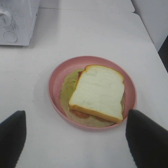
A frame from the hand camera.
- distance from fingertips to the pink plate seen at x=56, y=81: 32.0 cm
